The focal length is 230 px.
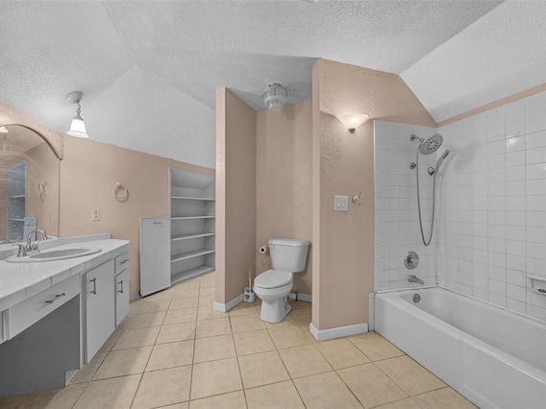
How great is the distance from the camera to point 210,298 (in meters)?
2.75

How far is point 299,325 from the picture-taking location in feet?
6.77

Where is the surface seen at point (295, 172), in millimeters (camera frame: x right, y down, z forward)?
(277, -378, 2653)

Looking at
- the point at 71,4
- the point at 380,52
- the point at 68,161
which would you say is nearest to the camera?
the point at 71,4

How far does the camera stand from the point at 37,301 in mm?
1182

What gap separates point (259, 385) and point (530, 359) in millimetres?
1737

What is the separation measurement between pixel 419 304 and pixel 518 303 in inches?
25.4

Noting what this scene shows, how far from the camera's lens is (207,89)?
95.1 inches

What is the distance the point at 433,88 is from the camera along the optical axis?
1.90m

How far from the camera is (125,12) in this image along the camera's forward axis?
4.99ft

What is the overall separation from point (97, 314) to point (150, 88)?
204 cm

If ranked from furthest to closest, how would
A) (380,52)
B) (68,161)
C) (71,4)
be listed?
(68,161)
(380,52)
(71,4)

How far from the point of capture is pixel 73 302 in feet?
4.86

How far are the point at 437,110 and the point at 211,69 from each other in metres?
2.10

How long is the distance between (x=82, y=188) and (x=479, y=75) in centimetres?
359

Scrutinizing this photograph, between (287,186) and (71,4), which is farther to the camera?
(287,186)

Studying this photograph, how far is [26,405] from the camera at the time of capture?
131cm

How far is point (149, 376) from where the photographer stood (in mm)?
1494

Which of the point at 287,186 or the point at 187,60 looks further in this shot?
the point at 287,186

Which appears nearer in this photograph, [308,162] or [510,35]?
[510,35]

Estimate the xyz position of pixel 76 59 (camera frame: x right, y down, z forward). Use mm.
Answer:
(-1376, -1026, 1670)

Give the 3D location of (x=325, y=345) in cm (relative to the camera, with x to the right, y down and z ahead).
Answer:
(42, 111, 176)

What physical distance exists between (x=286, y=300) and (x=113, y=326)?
61.2 inches
